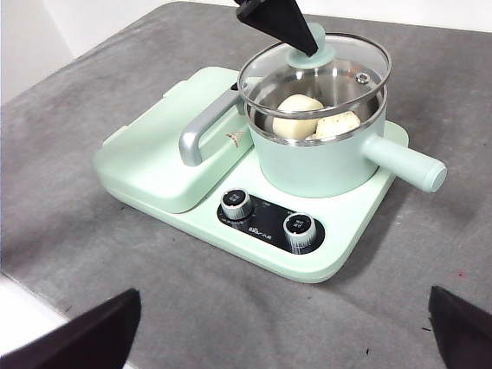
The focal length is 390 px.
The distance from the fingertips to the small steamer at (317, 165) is 0.295 meters.
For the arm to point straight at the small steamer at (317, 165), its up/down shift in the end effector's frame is 0.035 meters down.
